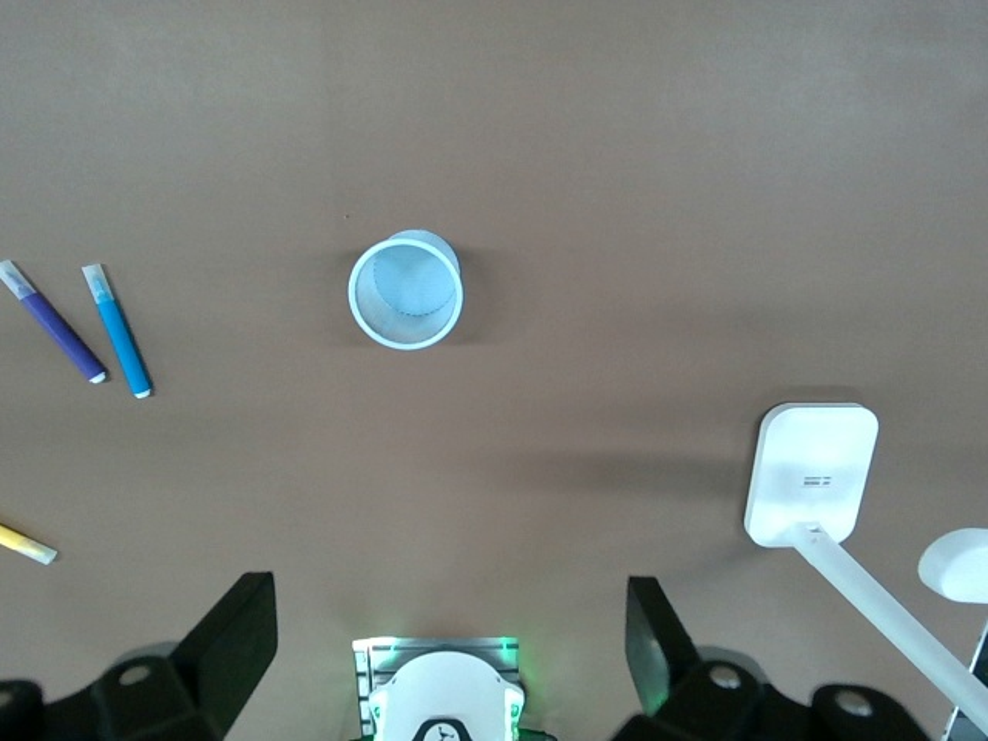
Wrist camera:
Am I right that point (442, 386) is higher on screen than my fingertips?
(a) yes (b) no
(a)
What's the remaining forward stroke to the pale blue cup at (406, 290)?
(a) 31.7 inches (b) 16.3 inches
(b)
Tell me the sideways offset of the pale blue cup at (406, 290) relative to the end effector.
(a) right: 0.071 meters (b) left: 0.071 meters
(b)
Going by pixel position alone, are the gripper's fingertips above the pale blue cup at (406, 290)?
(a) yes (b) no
(b)
